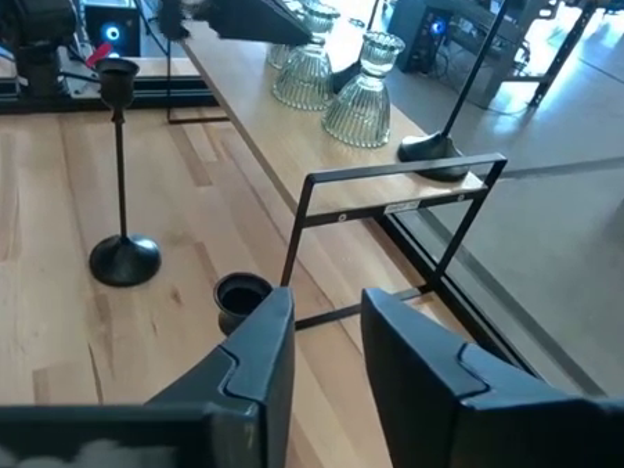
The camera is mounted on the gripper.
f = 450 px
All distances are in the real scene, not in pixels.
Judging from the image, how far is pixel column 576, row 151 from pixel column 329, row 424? 3.311m.
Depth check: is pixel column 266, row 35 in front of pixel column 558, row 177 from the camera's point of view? Yes.
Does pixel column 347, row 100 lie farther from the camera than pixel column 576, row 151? No.
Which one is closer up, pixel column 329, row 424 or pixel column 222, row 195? Pixel column 329, row 424.
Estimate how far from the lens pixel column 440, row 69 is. 3.547m.
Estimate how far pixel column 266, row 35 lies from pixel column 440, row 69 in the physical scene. 3.495m.
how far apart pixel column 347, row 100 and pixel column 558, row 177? 2.743m.
